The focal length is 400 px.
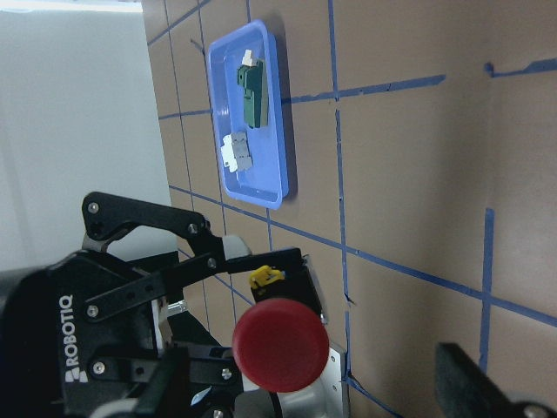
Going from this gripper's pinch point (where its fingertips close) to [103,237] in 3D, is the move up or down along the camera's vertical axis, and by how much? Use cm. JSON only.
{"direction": "up", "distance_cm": 4.4}

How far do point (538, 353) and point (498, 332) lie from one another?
43 millimetres

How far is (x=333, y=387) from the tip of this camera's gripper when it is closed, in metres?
0.633

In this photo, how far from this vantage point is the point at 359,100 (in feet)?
1.809

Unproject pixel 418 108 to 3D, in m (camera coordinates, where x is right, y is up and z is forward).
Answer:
(0.161, 0.118, 0.473)

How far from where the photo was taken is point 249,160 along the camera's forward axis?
853 millimetres

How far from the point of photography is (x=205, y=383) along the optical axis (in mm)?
193

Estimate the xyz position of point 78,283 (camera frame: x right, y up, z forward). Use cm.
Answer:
(-9.5, -3.5, 19.1)

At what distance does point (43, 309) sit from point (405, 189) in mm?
431

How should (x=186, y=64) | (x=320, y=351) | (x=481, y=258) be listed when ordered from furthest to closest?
(x=186, y=64)
(x=481, y=258)
(x=320, y=351)

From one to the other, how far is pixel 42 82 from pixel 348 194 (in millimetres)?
1189

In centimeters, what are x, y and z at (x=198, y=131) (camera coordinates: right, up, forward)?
(-21.7, 20.6, 108.0)

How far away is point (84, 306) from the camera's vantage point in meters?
0.188

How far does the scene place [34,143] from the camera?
134.2cm

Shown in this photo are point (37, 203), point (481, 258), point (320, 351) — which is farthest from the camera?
point (37, 203)

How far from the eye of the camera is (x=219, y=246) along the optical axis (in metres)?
0.202

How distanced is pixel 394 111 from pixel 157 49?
0.979 m

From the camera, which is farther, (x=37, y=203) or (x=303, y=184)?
(x=37, y=203)

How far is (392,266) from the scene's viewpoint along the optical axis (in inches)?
22.00

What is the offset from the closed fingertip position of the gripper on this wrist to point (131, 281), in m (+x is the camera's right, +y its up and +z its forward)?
(-0.082, 0.023, 0.031)

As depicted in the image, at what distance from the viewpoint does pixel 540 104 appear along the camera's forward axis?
1.186 feet

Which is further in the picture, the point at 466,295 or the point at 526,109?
the point at 466,295

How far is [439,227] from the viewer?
481 mm

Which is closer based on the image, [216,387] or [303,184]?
[216,387]

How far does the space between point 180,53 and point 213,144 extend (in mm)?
284

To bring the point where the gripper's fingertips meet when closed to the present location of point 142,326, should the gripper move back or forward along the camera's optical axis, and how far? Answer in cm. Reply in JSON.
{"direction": "forward", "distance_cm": 3.2}

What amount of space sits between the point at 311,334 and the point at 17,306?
4.80 inches
